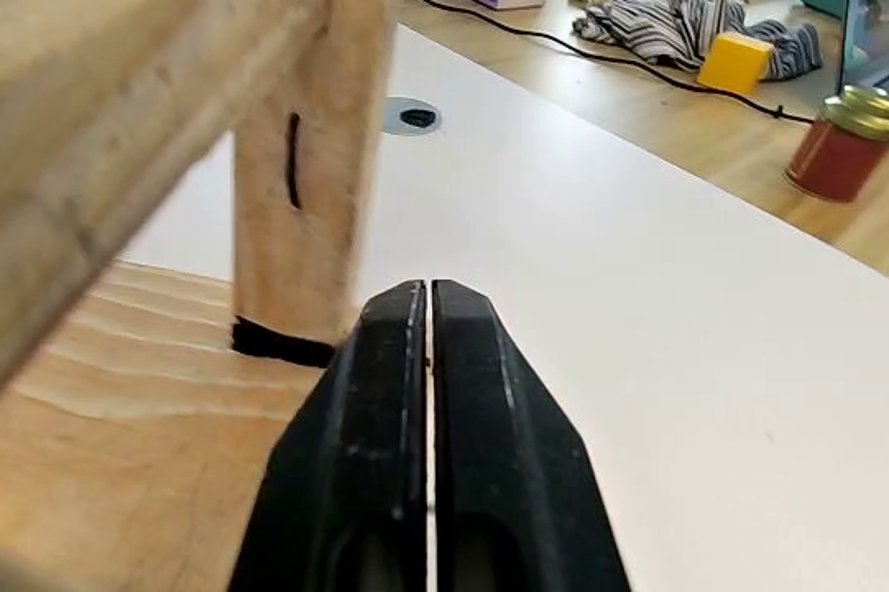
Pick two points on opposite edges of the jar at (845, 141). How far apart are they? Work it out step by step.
Actual size ≈ 5.3 cm
Opposite edges: (814, 123), (880, 161)
Apparent size = √((880 − 814)² + (161 − 123)²) = 76 px
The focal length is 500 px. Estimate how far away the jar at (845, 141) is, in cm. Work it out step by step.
Distance = focal length × actual size / apparent size = 500 × 5.3 / 76 = 34.9 cm
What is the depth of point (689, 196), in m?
0.336
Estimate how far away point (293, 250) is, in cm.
16.3
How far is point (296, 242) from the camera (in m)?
0.161
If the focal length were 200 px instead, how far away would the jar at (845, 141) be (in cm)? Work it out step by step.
Distance = focal length × actual size / apparent size = 200 × 5.3 / 76 = 13.9 cm
